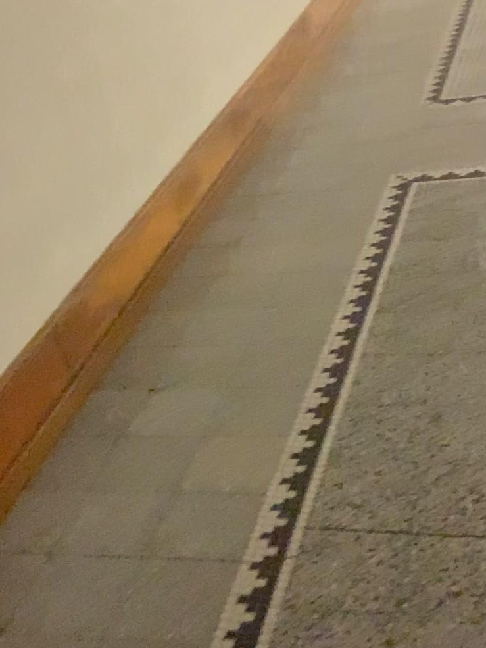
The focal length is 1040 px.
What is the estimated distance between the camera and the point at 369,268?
9.35 ft

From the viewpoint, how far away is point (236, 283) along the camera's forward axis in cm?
293

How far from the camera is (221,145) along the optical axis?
3624 mm

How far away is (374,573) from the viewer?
1855 millimetres

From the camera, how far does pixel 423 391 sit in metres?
2.32

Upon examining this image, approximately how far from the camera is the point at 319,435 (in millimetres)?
2241

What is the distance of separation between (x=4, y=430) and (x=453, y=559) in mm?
993

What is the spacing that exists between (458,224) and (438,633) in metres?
1.54

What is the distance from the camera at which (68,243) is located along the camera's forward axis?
2.60m

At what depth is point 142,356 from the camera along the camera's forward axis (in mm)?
2671

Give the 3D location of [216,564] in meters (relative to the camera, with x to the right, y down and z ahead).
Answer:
(-0.05, 0.44, 1.95)

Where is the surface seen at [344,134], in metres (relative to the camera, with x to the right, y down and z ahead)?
(0.37, -0.69, 3.79)

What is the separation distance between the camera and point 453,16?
15.7 ft

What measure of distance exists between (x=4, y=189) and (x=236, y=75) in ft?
5.59

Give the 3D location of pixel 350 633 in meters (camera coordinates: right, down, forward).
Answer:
(0.18, 0.51, 1.75)
